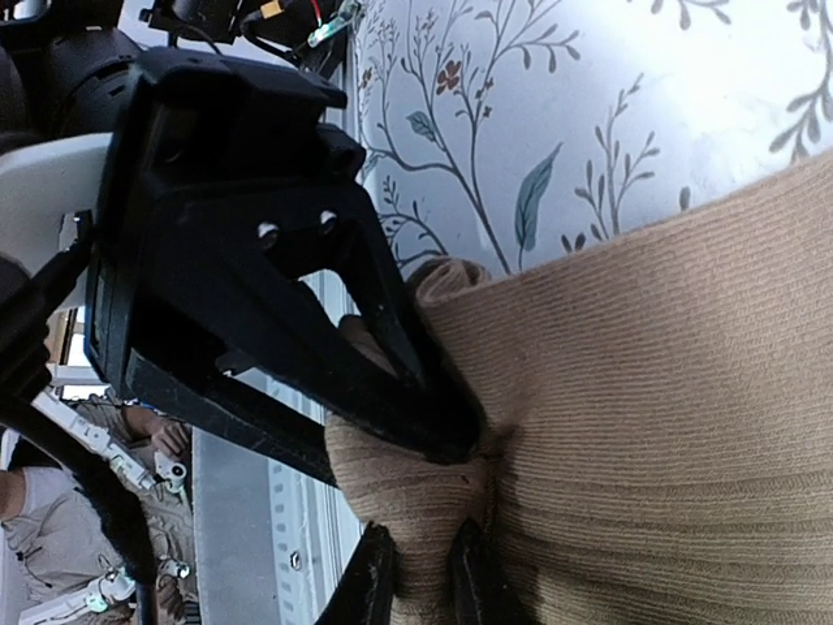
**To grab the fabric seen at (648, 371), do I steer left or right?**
Right

